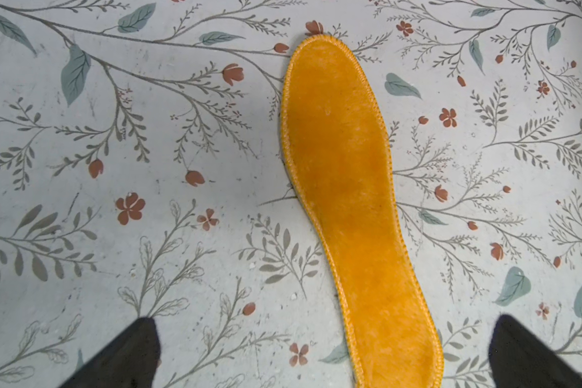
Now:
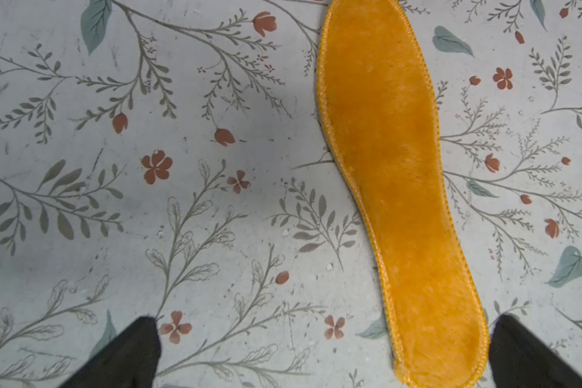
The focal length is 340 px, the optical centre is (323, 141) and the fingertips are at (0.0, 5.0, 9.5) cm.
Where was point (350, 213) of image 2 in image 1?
[312, 245]
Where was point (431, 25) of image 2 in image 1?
[383, 72]
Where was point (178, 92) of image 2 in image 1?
[152, 138]
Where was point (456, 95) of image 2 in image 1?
[407, 134]
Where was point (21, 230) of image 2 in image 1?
out of view
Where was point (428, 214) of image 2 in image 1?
[383, 242]
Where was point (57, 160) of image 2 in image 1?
[34, 205]
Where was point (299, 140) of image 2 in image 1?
[264, 178]
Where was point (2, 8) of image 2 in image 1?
out of view
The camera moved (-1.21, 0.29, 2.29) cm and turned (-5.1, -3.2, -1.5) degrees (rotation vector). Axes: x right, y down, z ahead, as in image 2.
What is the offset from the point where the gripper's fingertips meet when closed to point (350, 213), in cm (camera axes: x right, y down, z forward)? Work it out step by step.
Match in image 1: (312, 245)
Lens distortion: small
Without the rotation = (312, 245) rotated by (5.1, 3.2, 1.5) degrees = (329, 213)
Disparity in x = 329 − 350 = -21 px
Pixels from centre = 329 − 323 = 6 px
Depth = (focal length × move right − pixels from centre × move ahead) / disparity = (340 × (-1.21) − 6 × 2.29) / (-21) = (-411.4 − 13.74) / (-21) = -425.14 / (-21) = 20.2 cm
Right of the camera ≈ 1.6 cm
Down from the camera ≈ 4.0 cm
Offset = (right, down, depth) − fingertips = (1.6, 4.0, 20.2) − (0.0, 5.0, 9.5) = (1.6, -1.0, 10.7) cm
Between the fingers? no
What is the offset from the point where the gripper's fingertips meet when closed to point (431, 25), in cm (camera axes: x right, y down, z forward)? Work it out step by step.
Match in image 1: (383, 72)
Lens distortion: small
Without the rotation = (383, 72) rotated by (5.1, 3.2, 1.5) degrees = (407, 41)
Disparity in x = 407 − 431 = -24 px
Pixels from centre = 407 − 323 = 84 px
Depth = (focal length × move right − pixels from centre × move ahead) / disparity = (340 × (-1.21) − 84 × 2.29) / (-24) = (-411.4 − 192.36) / (-24) = -603.76 / (-24) = 25.2 cm
Right of the camera ≈ 8.0 cm
Down from the camera ≈ -8.0 cm
Offset = (right, down, depth) − fingertips = (8.0, -8.0, 25.2) − (0.0, 5.0, 9.5) = (8.0, -13.0, 15.7) cm
Between the fingers? no
